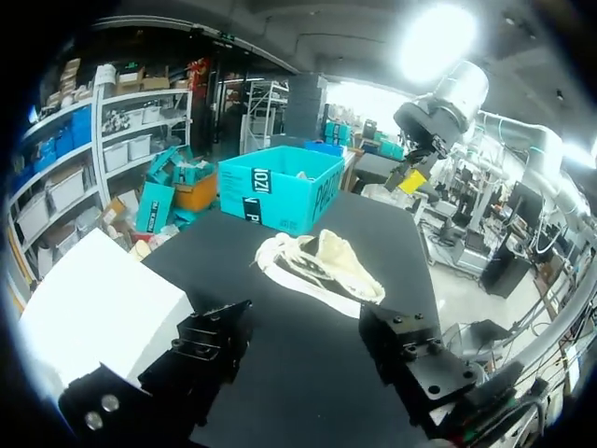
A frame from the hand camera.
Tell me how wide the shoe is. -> 12.2 cm
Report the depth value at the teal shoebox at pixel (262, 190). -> 49.0 cm
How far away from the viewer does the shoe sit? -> 29.8 cm
